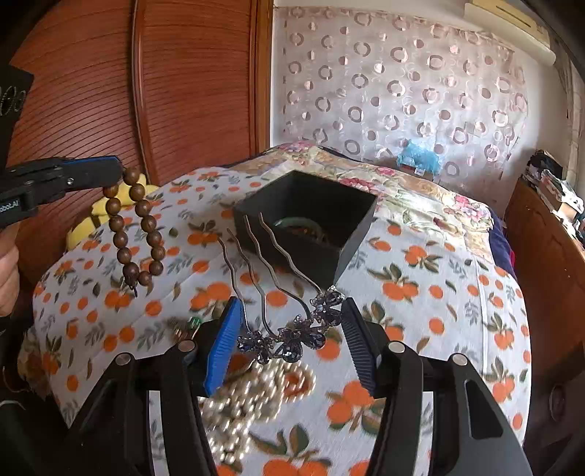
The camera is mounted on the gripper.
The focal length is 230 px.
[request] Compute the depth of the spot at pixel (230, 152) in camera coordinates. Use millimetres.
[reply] 1159 mm
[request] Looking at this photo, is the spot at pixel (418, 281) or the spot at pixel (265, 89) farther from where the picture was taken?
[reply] the spot at pixel (265, 89)
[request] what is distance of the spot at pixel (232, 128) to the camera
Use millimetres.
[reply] 1088 mm
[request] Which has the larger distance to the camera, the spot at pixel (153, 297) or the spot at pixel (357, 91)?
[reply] the spot at pixel (357, 91)
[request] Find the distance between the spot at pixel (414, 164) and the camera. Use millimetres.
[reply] 1570 mm
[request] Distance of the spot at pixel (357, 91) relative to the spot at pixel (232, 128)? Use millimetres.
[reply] 1215 mm
